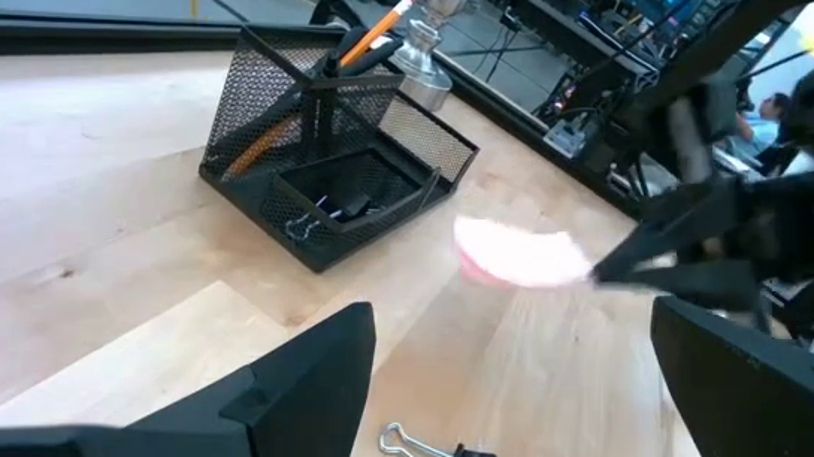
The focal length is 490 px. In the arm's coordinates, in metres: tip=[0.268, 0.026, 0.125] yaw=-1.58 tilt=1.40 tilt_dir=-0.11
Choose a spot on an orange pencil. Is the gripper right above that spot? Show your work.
Orange pencil: at (375, 32)
Spot straight below the gripper: below the image
Offset right in the image ≈ -0.071 m
Offset up in the image ≈ 0.267 m
Image right, in the arm's axes = (cos(yaw), sin(yaw)) = (cos(-1.58), sin(-1.58)) = (-0.009, -1.000)
Image up, in the arm's axes = (-sin(yaw), cos(yaw)) = (1.000, -0.009)
Move = offset right * image right + offset up * image up = -0.071 * (-0.009, -1.000) + 0.267 * (1.000, -0.009) = (0.268, 0.069) m
New position = tip + move = (0.268, 0.026) + (0.268, 0.069) = (0.536, 0.095) m
Length of the move = sqrt(0.268^2 + 0.069^2) = 0.277 m
Lined up (within 0.02 m)? 0.277 >= 0.02, so no
